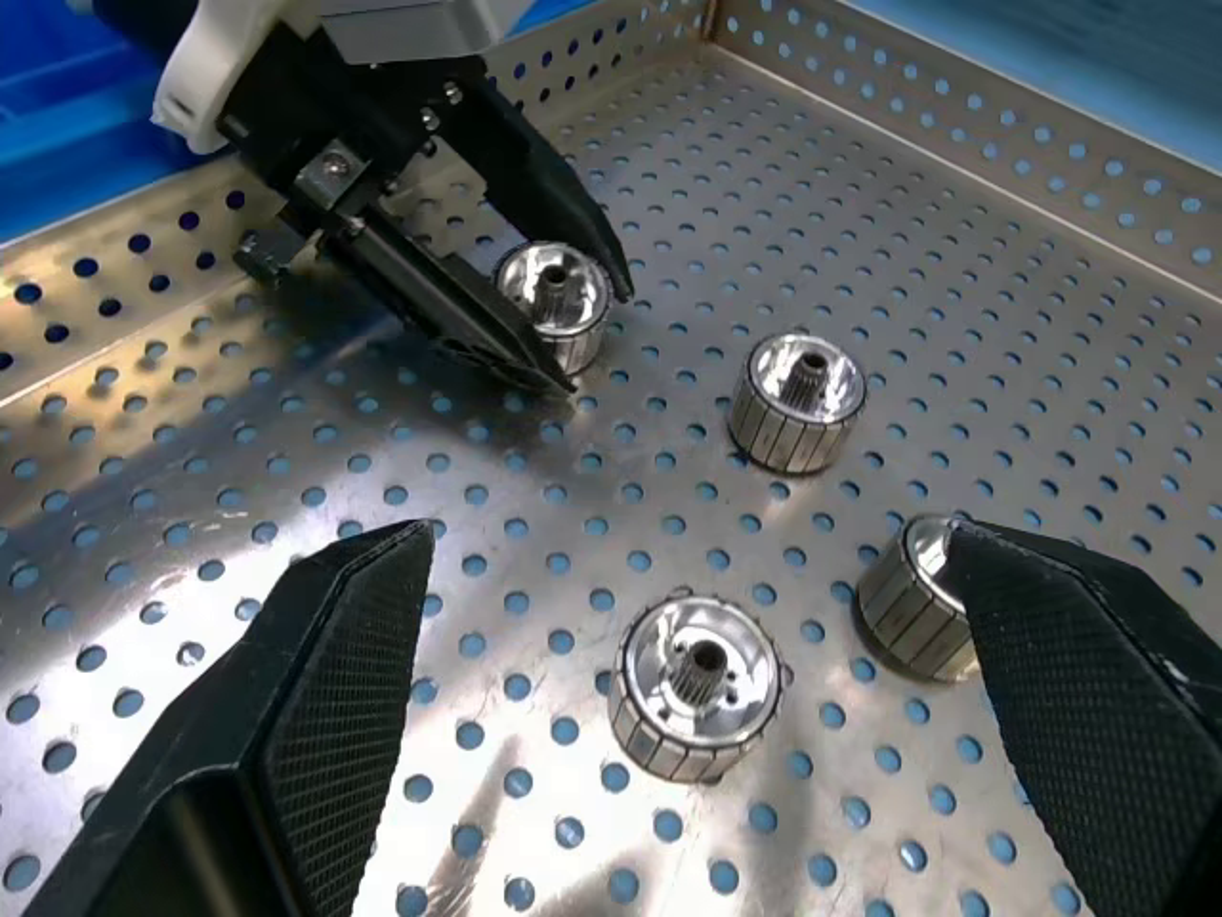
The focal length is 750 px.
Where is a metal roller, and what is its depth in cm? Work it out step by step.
Pixel: (799, 396)
Edges: (763, 465), (826, 341)
Apparent size = √((826 − 763)² + (465 − 341)²) = 139 px
Physical size ≈ 4.1 cm
Distance = focal length × physical size / apparent size = 750 × 4.1 / 139 = 22.1 cm
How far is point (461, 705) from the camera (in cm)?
17.9
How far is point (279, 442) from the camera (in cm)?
21.3
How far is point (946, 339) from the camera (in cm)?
26.6
